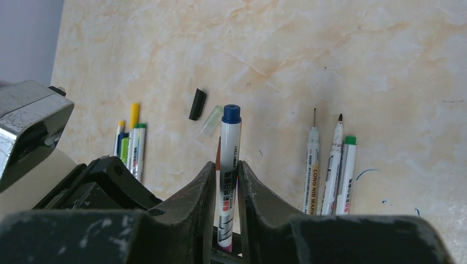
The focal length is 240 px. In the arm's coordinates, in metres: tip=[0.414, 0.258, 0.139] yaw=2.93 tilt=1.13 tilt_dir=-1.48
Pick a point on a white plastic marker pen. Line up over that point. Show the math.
White plastic marker pen: at (231, 118)
Where the gripper would land: (289, 169)
Offset right in the picture ~ 0.013 m (measured in the arm's xy plane; from this camera angle, the point appears left of the landing spot)
Offset up in the picture ~ 0.026 m
Picture right, in the arm's axes = (cos(yaw), sin(yaw)) = (cos(2.93), sin(2.93)) = (-0.978, 0.210)
Picture up, in the arm's axes = (-sin(yaw), cos(yaw)) = (-0.210, -0.978)
Move = offset right * picture right + offset up * picture up = 0.013 * (-0.978, 0.210) + 0.026 * (-0.210, -0.978) = (-0.018, -0.023) m
New position = tip + move = (0.414, 0.258) + (-0.018, -0.023) = (0.396, 0.235) m
Length of the move = sqrt((-0.018)**2 + (-0.023)**2) = 0.029 m
Lined up before the move (within 0.02 m)? 0.029 >= 0.02, so no
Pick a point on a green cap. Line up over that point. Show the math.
Green cap: at (351, 139)
Where the gripper would land: (289, 169)
Offset right in the picture ~ 0.062 m
Offset up in the picture ~ 0.027 m
Picture right, in the arm's axes = (cos(yaw), sin(yaw)) = (cos(2.93), sin(2.93)) = (-0.978, 0.210)
Picture up, in the arm's axes = (-sin(yaw), cos(yaw)) = (-0.210, -0.978)
Move = offset right * picture right + offset up * picture up = 0.062 * (-0.978, 0.210) + 0.027 * (-0.210, -0.978) = (-0.066, -0.013) m
New position = tip + move = (0.414, 0.258) + (-0.066, -0.013) = (0.348, 0.245) m
Length of the move = sqrt((-0.066)**2 + (-0.013)**2) = 0.067 m
Lined up before the move (within 0.02 m)? 0.067 >= 0.02, so no
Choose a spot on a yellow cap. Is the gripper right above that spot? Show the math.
Yellow cap: at (135, 105)
Where the gripper would land: (289, 169)
Offset right in the picture ~ -0.245 m
Offset up in the picture ~ 0.103 m
Picture right, in the arm's axes = (cos(yaw), sin(yaw)) = (cos(2.93), sin(2.93)) = (-0.978, 0.210)
Picture up, in the arm's axes = (-sin(yaw), cos(yaw)) = (-0.210, -0.978)
Move = offset right * picture right + offset up * picture up = -0.245 * (-0.978, 0.210) + 0.103 * (-0.210, -0.978) = (0.218, -0.152) m
New position = tip + move = (0.414, 0.258) + (0.218, -0.152) = (0.632, 0.106) m
Length of the move = sqrt(0.218**2 + (-0.152)**2) = 0.266 m
Lined up (within 0.02 m)? 0.266 >= 0.02, so no
